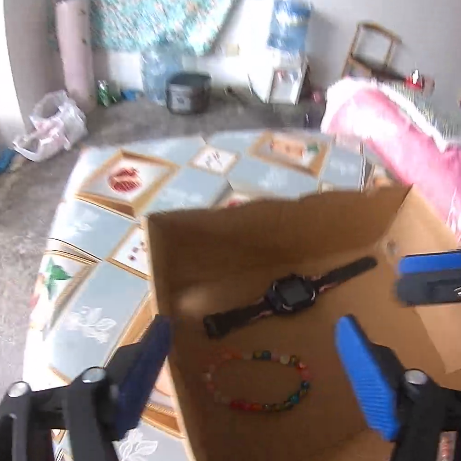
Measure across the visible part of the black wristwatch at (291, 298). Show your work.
Real span: about 4.2 cm
Edge pixels: (283, 277), (297, 313)
Span in pixels = sqrt((297 - 283)^2 + (313 - 277)^2) = 39 px
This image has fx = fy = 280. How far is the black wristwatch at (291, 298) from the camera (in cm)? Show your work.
Distance from the camera = focal length * real span / span in pixels = 280 * 4.2 / 39 = 30.2 cm
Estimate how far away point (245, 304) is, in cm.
29.7
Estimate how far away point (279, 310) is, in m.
0.289
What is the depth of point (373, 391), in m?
0.074
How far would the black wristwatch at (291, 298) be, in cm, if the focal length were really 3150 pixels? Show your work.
Distance from the camera = focal length * real span / span in pixels = 3150 * 4.2 / 39 = 339.2 cm
